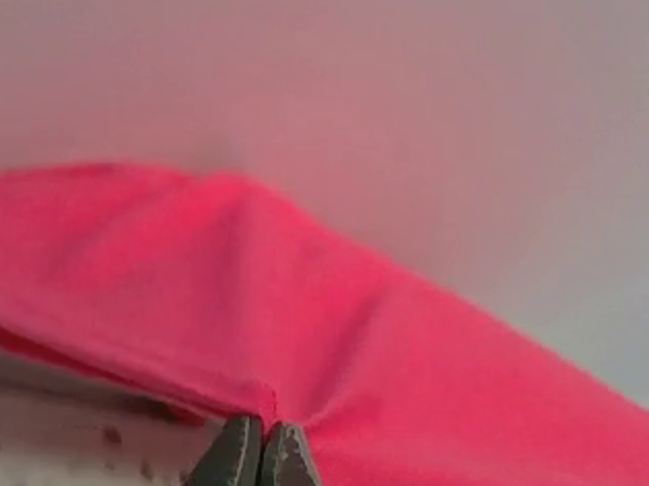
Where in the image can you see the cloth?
(316, 336)

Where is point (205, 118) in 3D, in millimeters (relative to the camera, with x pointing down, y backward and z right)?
(-73, -481, -71)

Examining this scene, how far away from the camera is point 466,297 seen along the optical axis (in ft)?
2.343

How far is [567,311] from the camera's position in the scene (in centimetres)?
77.5

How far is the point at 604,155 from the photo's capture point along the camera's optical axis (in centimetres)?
58.4

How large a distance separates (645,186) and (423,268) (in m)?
0.182

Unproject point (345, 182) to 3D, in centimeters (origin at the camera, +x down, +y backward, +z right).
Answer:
(-4.1, -55.5, 1.4)

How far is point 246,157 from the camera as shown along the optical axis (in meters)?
0.514

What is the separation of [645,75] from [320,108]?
0.695 ft

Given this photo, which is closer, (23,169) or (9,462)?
(23,169)

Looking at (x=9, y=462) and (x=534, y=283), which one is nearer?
(x=9, y=462)

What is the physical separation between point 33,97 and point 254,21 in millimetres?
128

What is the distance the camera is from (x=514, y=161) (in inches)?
22.46

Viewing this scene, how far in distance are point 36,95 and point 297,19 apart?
0.149 metres

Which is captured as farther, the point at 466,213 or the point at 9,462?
the point at 466,213

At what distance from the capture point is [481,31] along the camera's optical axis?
1.536 ft

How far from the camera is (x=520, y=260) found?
0.682 metres

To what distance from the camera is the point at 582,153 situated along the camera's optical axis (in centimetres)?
57.7
